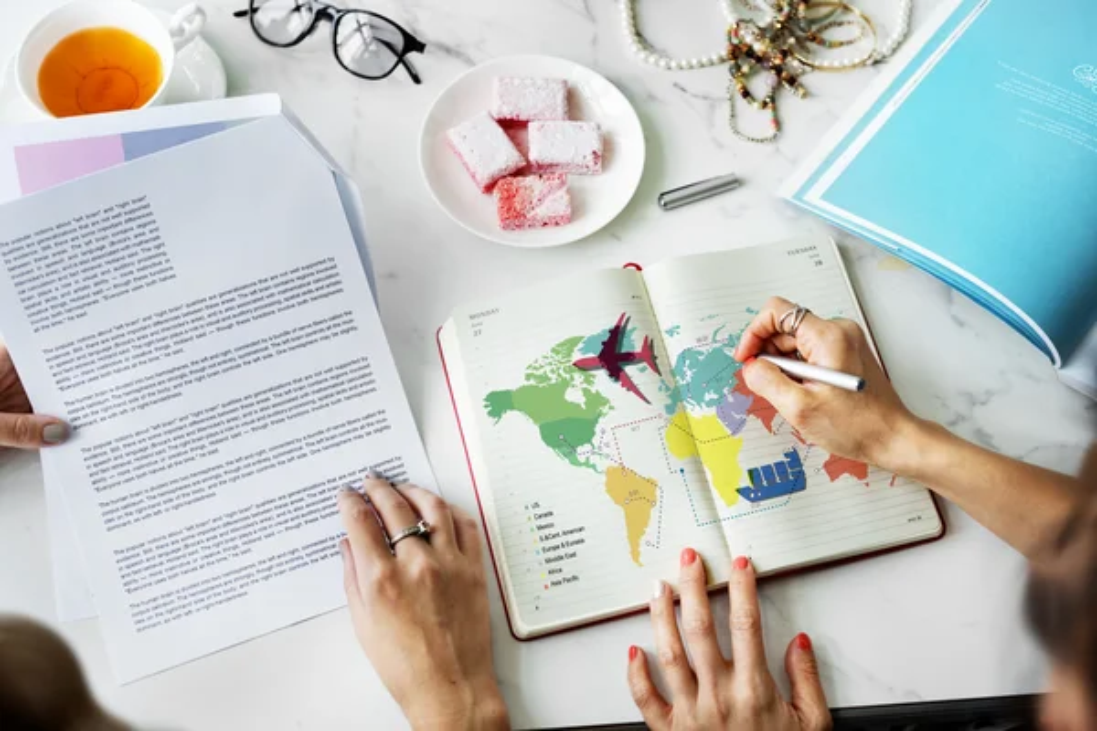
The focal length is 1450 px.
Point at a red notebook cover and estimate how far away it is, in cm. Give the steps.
Position in the image: (629, 613)
Opposite edges: (476, 496), (944, 536)
Size in pixels = √((944 − 476)² + (536 − 496)²) = 470 px
Real size ≈ 29.7 cm
Distance from the camera = focal length × real size ÷ size in pixels = 1450 × 29.7 ÷ 470 = 91.6 cm
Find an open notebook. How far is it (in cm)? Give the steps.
Position in the image: (655, 437)
Opposite edges: (461, 423), (929, 496)
Size in pixels = √((929 − 461)² + (496 − 423)²) = 474 px
Real size ≈ 29.9 cm
Distance from the camera = focal length × real size ÷ size in pixels = 1450 × 29.9 ÷ 474 = 91.5 cm
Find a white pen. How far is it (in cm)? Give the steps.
Position in the image: (816, 373)
Opposite edges: (759, 357), (863, 386)
Size in pixels = √((863 − 759)² + (386 − 357)²) = 108 px
Real size ≈ 6.6 cm
Distance from the camera = focal length × real size ÷ size in pixels = 1450 × 6.6 ÷ 108 = 88.6 cm
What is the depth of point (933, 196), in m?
0.95
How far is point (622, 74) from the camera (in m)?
1.00
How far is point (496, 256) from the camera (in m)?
0.96
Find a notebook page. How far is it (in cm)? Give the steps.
Position in the image: (576, 452)
Opposite edges: (536, 287), (613, 613)
Size in pixels = √((613 − 536)² + (613 − 287)²) = 335 px
Real size ≈ 21.0 cm
Distance from the camera = focal length × real size ÷ size in pixels = 1450 × 21.0 ÷ 335 = 90.9 cm
